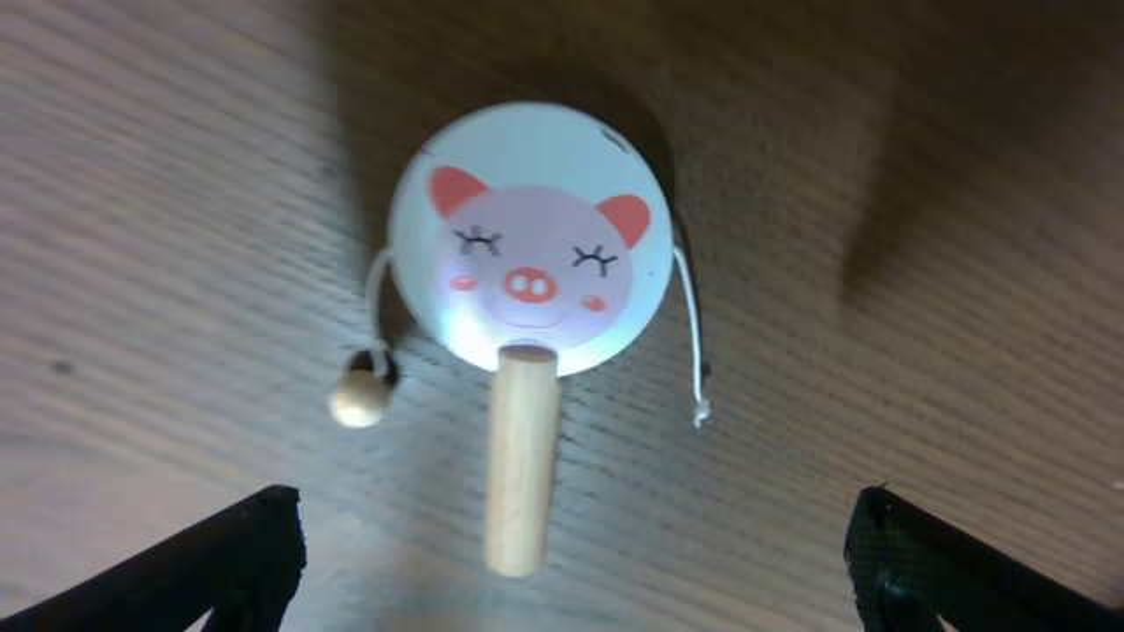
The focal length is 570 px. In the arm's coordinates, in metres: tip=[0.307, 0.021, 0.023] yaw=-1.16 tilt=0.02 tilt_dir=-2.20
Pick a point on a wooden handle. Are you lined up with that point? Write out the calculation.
Wooden handle: at (524, 387)
Spot straight below the gripper: (560, 428)
Offset right in the picture: about -0.007 m
Offset up in the picture: about 0.012 m
Picture right, in the arm's axes = (cos(yaw), sin(yaw)) = (cos(-1.16), sin(-1.16)) = (0.399, -0.917)
Picture up, in the arm's axes = (-sin(yaw), cos(yaw)) = (0.917, 0.399)
Move = offset right * picture right + offset up * picture up = -0.007 * (0.399, -0.917) + 0.012 * (0.917, 0.399) = (0.008, 0.011) m
Goal = tip + move = (0.307, 0.021) + (0.008, 0.011) = (0.315, 0.032) m
Distance to move = sqrt(0.008^2 + 0.011^2) = 0.014 m
Lined up (within 0.02 m)? 0.014 < 0.02, so yes
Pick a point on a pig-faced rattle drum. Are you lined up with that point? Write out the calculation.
Pig-faced rattle drum: at (533, 251)
Spot straight below the gripper: (560, 428)
Offset right in the picture: about -0.004 m
Offset up in the picture: about 0.038 m
Picture right, in the arm's axes = (cos(yaw), sin(yaw)) = (cos(-1.16), sin(-1.16)) = (0.399, -0.917)
Picture up, in the arm's axes = (-sin(yaw), cos(yaw)) = (0.917, 0.399)
Move = offset right * picture right + offset up * picture up = -0.004 * (0.399, -0.917) + 0.038 * (0.917, 0.399) = (0.033, 0.019) m
Goal = tip + move = (0.307, 0.021) + (0.033, 0.019) = (0.340, 0.040) m
Distance to move = sqrt(0.033^2 + 0.019^2) = 0.038 m
Lined up (within 0.02 m)? 0.038 >= 0.02, so no
